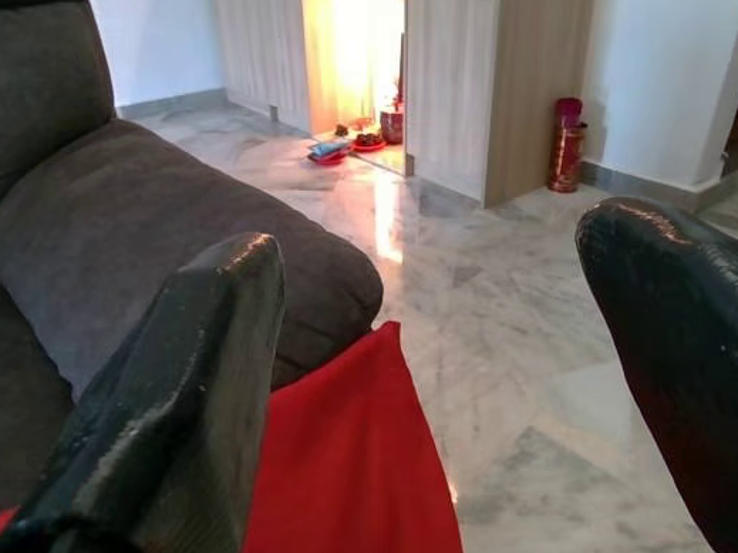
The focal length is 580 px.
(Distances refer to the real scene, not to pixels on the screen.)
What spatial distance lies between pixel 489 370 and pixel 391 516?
0.737 metres

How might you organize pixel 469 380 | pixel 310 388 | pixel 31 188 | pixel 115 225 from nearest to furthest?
pixel 310 388 → pixel 115 225 → pixel 31 188 → pixel 469 380

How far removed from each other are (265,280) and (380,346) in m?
0.397

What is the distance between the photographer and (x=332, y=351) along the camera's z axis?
17.63 inches

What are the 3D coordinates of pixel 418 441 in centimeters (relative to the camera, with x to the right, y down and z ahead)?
(4.2, 13.9, 47.9)

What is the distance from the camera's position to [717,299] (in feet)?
0.216

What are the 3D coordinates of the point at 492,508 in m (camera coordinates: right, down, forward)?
(0.190, 0.356, 0.874)

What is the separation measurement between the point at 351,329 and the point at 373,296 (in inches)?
1.43

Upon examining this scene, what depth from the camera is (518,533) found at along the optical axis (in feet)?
2.749

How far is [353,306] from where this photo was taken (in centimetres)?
46.3

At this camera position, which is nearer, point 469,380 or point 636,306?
point 636,306

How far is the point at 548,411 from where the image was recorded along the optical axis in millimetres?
1041

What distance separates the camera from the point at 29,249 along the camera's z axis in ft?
2.046

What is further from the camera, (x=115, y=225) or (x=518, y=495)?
(x=518, y=495)

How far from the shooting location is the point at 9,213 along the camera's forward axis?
723 mm

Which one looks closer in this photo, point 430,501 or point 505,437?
point 430,501

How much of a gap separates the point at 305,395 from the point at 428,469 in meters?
0.134

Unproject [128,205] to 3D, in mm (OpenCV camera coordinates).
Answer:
(-250, -74, 582)

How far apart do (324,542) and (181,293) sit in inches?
14.78

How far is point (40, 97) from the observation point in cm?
77.2

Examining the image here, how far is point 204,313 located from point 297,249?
1.345 feet

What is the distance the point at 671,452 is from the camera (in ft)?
0.254

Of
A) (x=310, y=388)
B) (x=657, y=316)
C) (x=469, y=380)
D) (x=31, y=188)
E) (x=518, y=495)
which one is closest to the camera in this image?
(x=657, y=316)
